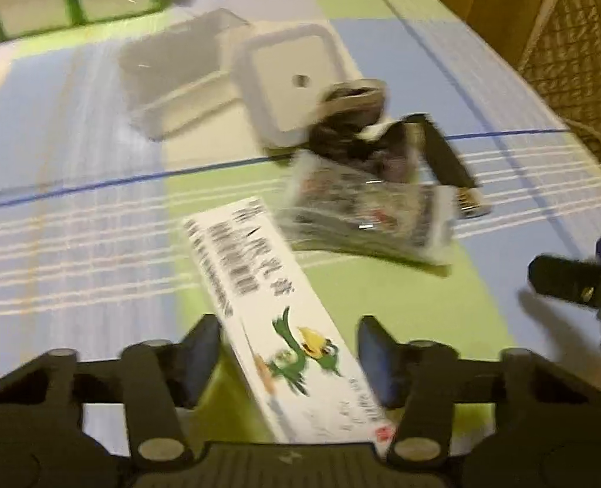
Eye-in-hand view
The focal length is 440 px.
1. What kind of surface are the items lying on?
They are lying on a tablecloth with blue, green and white checks and stripes.
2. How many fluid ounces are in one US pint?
16 fluid ounces
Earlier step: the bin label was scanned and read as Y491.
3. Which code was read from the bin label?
Y491
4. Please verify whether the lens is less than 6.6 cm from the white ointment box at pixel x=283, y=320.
no
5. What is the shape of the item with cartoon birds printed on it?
It is a long, narrow rectangular box.
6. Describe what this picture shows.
A black gripper is positioned around a white box with cartoon birds on it, with a clear packet, a dark crumpled item and a plastic container with its lid lying beyond it.
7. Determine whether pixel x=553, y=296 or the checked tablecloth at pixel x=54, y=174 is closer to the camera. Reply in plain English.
Pixel x=553, y=296 sits closer.
